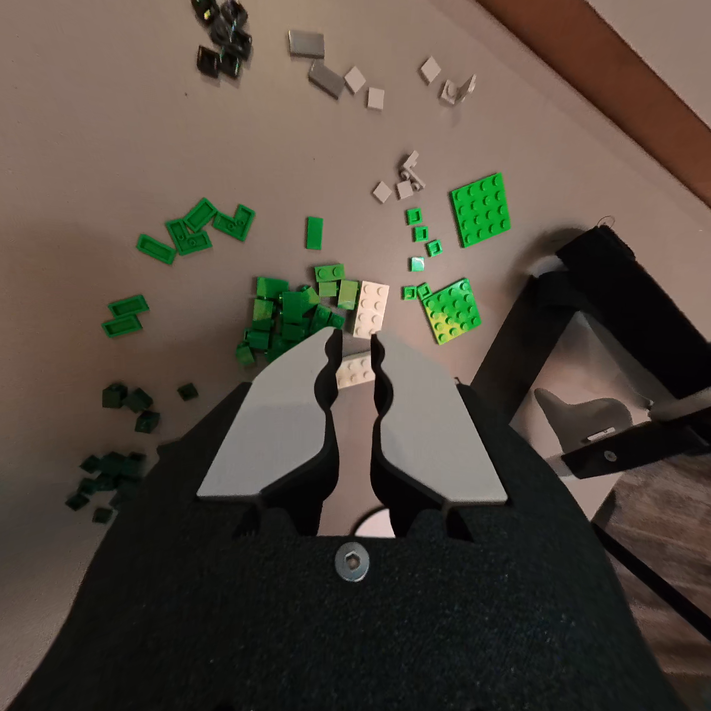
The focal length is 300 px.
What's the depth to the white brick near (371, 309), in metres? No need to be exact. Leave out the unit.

0.17

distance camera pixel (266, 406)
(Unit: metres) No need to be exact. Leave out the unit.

0.09

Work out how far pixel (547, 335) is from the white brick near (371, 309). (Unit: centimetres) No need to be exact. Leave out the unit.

13

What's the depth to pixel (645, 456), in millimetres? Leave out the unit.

145

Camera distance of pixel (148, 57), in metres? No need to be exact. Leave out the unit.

0.13

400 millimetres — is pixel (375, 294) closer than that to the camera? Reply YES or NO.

YES

